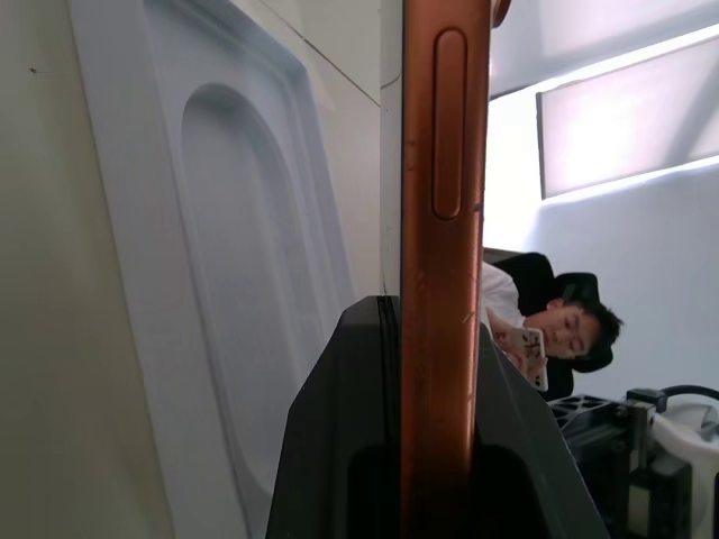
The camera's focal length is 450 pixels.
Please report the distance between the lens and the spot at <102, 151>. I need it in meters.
0.113 meters or so.
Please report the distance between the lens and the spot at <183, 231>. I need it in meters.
0.128 meters or so.
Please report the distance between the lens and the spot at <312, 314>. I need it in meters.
0.209 meters or so.
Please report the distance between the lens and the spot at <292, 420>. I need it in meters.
0.063 meters or so.
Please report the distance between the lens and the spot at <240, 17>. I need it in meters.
0.196 meters or so.
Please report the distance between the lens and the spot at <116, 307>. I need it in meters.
0.107 meters or so.
